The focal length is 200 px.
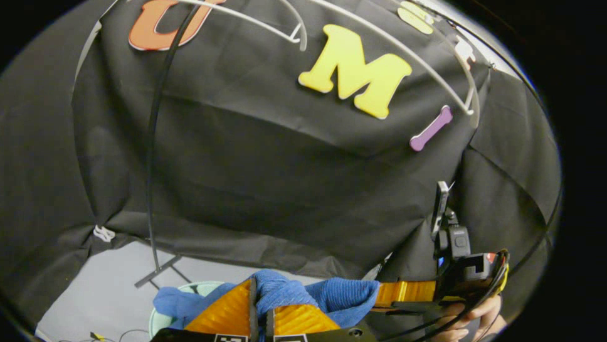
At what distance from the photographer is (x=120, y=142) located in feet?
1.615

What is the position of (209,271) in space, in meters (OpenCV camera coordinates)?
(-0.459, 0.572, 0.806)

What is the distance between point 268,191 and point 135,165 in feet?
1.768

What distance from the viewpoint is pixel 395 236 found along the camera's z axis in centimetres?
83.2

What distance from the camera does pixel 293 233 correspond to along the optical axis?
889 millimetres

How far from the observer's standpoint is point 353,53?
49.5 cm

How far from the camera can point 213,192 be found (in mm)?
688

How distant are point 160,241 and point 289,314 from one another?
100.7 centimetres

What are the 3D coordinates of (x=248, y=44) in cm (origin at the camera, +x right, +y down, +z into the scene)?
(-12.8, -41.0, 44.4)

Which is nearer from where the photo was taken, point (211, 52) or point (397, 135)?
point (211, 52)

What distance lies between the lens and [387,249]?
0.858 m

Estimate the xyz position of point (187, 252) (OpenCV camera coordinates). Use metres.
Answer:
(-0.570, 0.461, 0.803)

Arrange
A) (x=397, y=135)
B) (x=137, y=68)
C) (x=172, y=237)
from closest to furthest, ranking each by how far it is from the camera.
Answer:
(x=137, y=68) < (x=397, y=135) < (x=172, y=237)

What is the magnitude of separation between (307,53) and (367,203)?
0.677m

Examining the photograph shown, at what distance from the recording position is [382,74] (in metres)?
0.536

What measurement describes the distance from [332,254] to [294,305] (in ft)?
3.013

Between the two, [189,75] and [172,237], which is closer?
[189,75]

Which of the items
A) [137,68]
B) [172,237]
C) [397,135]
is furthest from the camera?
[172,237]

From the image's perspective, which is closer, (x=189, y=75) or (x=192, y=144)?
(x=189, y=75)

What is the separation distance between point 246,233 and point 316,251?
1.191ft

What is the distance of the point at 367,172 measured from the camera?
0.757 metres

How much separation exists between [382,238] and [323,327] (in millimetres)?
896

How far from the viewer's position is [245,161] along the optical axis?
0.645m
